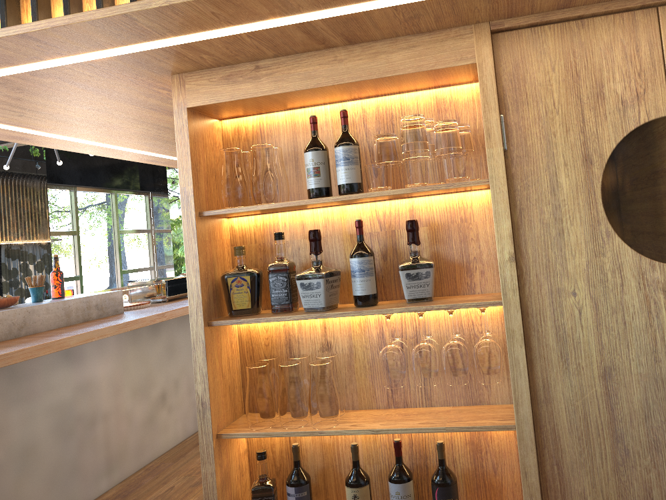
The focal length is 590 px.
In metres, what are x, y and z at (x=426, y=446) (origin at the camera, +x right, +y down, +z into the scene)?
(0.33, 0.69, 2.13)

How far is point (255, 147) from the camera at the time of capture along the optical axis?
2.05 metres

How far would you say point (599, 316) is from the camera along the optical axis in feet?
5.68

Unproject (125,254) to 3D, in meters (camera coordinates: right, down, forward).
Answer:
(-3.64, 0.05, 10.84)

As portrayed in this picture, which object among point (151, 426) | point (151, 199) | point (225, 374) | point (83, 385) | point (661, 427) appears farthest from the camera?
point (151, 199)

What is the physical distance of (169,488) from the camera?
381cm

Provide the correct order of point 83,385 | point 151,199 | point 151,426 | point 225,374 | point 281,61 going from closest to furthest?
1. point 281,61
2. point 225,374
3. point 83,385
4. point 151,426
5. point 151,199

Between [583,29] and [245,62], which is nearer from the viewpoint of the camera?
[583,29]

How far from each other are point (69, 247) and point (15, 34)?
859 cm

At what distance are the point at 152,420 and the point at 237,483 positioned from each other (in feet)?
7.70

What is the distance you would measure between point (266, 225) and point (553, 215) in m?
1.06

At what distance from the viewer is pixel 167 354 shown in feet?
15.1

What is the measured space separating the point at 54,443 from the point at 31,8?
8.68ft

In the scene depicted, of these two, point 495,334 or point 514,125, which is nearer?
point 514,125

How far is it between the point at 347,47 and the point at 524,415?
50.6 inches

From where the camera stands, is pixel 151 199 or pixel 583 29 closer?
pixel 583 29

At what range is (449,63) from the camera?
71.1 inches

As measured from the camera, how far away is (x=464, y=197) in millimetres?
2043

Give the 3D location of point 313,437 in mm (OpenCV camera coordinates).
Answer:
(-68, 683, 2250)

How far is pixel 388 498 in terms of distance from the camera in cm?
217

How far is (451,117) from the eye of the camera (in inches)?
80.4

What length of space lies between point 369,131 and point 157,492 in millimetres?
2755

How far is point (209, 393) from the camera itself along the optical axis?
6.89 feet
